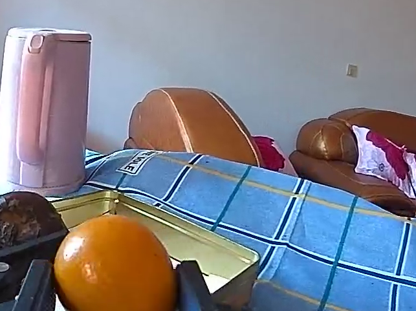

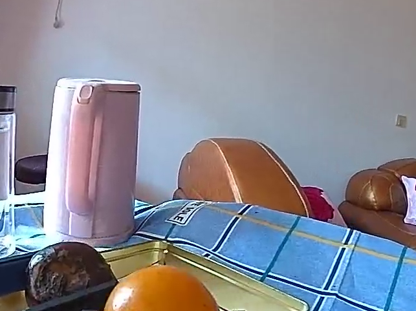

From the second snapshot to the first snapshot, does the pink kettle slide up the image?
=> yes
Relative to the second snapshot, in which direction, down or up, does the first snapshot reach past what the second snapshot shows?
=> down
